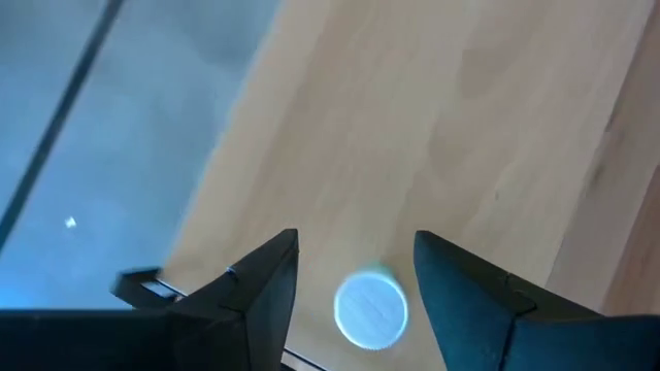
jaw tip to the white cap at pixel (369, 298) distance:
2 cm
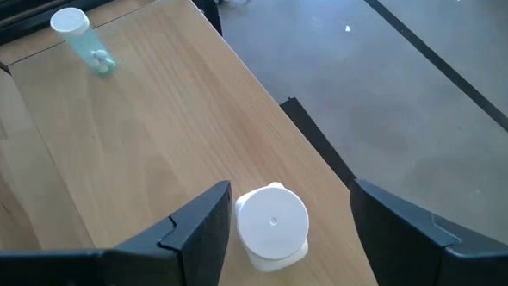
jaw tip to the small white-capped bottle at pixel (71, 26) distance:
23 cm
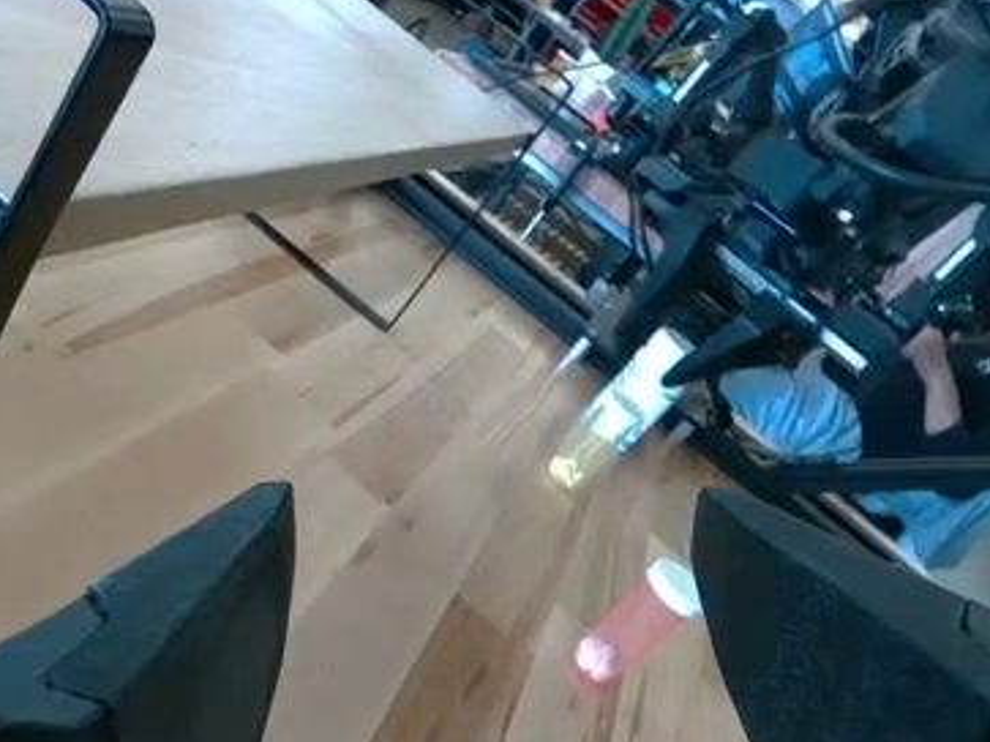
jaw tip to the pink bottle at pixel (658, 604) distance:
28 cm
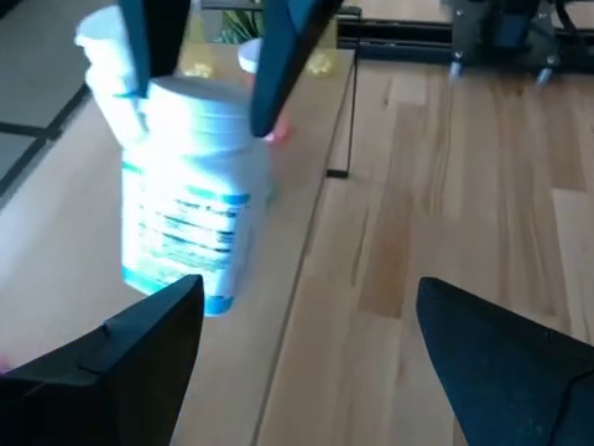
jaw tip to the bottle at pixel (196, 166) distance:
5 cm
